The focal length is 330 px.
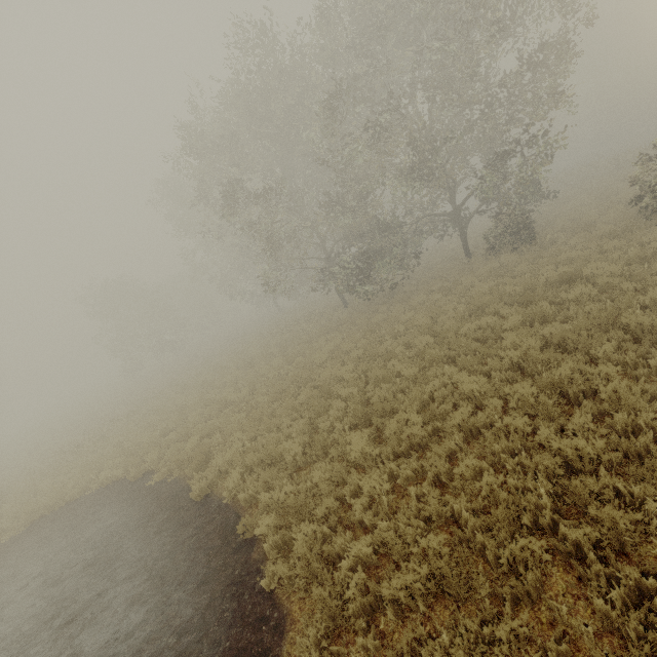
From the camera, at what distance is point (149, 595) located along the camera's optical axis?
6395 mm

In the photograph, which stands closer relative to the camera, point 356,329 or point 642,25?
point 356,329

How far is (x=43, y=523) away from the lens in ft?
39.6

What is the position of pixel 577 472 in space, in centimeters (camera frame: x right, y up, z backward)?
(364, -211, -480)

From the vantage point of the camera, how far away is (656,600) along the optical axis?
301 centimetres

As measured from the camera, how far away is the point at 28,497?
14.7m

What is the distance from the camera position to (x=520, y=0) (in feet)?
44.2

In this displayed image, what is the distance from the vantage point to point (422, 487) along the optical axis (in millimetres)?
5883

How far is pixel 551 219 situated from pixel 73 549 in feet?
94.2

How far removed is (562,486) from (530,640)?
2046 millimetres

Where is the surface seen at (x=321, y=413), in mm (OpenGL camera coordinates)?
(-198, -2512, -9742)

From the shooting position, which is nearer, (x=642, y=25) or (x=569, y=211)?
(x=569, y=211)

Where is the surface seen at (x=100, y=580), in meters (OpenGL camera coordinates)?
(-5.23, -5.77, -7.52)

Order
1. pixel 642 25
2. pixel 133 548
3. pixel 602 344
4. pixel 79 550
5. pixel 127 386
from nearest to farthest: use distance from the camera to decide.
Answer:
pixel 602 344 < pixel 133 548 < pixel 79 550 < pixel 127 386 < pixel 642 25

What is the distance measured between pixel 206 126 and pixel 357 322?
14.7 metres

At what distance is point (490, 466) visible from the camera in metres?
5.54

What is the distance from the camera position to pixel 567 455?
495 centimetres

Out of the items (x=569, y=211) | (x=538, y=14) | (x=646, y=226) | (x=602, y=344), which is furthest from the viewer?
(x=569, y=211)

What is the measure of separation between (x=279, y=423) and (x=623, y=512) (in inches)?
317

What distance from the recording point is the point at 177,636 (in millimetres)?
5273

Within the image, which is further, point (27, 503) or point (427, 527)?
point (27, 503)

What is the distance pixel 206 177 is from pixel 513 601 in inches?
971
